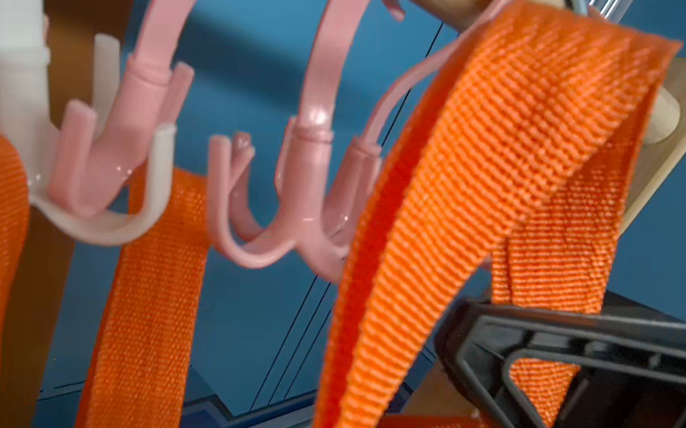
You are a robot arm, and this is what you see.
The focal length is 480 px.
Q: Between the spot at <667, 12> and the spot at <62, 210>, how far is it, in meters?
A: 0.760
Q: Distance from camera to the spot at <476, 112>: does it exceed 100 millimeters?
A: No.
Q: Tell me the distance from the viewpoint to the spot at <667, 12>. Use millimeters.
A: 670
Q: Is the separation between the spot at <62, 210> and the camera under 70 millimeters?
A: No.
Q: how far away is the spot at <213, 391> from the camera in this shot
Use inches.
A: 23.7
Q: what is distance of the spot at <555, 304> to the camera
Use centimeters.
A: 13.4
